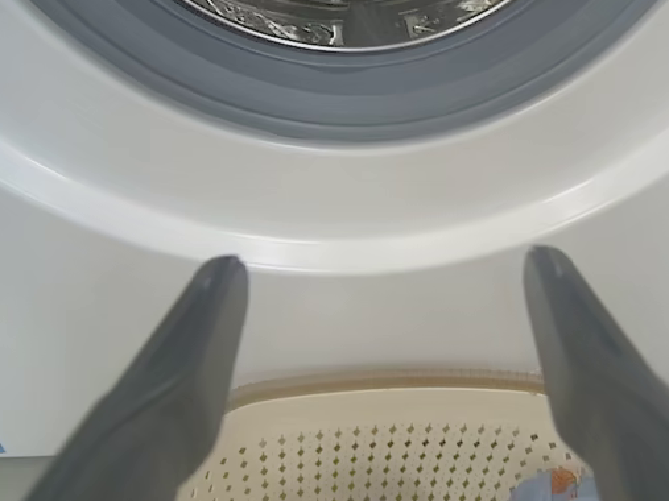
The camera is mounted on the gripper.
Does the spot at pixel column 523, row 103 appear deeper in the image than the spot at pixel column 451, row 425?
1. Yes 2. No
2
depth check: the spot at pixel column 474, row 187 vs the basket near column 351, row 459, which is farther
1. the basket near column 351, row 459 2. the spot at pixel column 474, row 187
1
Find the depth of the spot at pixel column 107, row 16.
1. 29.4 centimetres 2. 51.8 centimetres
1
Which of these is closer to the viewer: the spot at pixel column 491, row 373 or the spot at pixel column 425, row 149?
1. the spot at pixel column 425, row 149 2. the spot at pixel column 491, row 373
1
